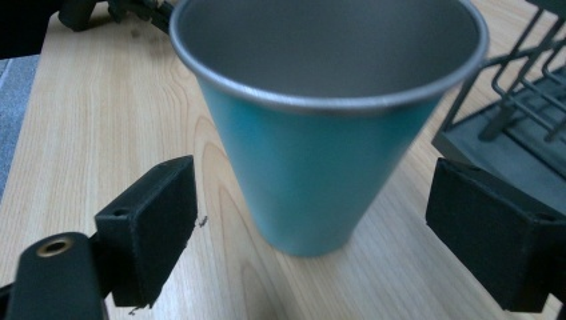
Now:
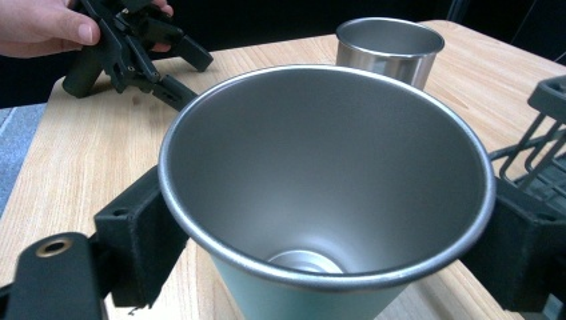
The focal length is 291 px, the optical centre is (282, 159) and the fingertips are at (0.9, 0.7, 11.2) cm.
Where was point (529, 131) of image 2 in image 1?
[520, 37]
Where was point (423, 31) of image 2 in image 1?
out of view
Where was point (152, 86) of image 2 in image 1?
[151, 12]
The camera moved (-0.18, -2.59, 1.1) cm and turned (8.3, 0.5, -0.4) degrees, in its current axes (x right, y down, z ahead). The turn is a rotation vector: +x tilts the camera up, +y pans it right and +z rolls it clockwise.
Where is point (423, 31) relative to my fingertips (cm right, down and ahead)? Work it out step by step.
In image 1: out of view, so can't triangulate
Depth ≈ 22.9 cm
Right of the camera ≈ 11.2 cm
Down from the camera ≈ -10.2 cm
From the fingertips = (right, down, depth) - fingertips = (11.2, -10.2, 22.9) - (0.9, 0.7, 11.2) = (10.3, -10.9, 11.7) cm
Would the fingertips close on that exact spot? no
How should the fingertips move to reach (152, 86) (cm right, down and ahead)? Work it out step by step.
In image 1: (151, 12)
Lens distortion: small
Corrected for the turn = (151, 12) rotated by (-8.3, -0.5, 0.4) degrees = (157, 60)
Parallax in y = 60 - 86 = -26 px
Pixels from centre = 60 - 159 = -99 px
Depth = (focal length · move down - pixels from centre · move ahead) / parallax = (291 · (-2.59) - (-99) · 1.1) / (-26) = (-753.69 - (-108.9)) / (-26) = -644.79 / (-26) = 24.8 cm
Right of the camera = (x - centre x) · depth / focal length = (152 - 282) · 24.8 / 291 = -11.1 cm
Down from the camera = (y - centre y) · depth / focal length = (86 - 159) · 24.8 / 291 = -6.2 cm
From the fingertips = (right, down, depth) - fingertips = (-11.1, -6.2, 24.8) - (0.9, 0.7, 11.2) = (-12.0, -6.9, 13.6) cm
Would the fingertips close on that exact spot? no
